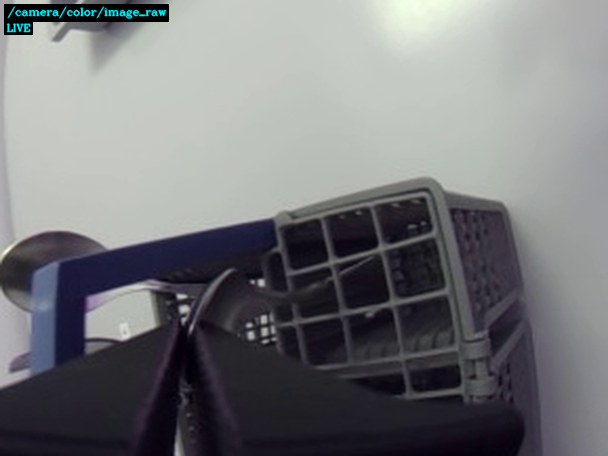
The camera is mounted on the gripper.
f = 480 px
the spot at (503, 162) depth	0.239 m
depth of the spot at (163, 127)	0.399 m
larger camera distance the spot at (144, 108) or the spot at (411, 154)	The spot at (144, 108)
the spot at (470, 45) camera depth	0.245 m
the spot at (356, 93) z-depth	0.289 m
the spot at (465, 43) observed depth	0.246 m
